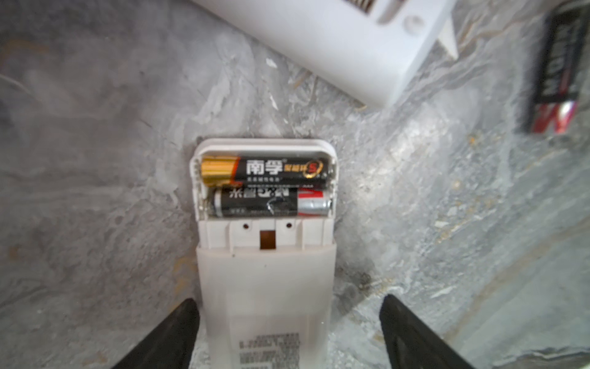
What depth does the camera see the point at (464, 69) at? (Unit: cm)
7.7
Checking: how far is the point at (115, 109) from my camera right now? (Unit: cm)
7.3
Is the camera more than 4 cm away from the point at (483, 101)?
Yes.
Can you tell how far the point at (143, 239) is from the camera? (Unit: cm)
8.8
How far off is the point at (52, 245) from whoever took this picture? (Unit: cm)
8.6
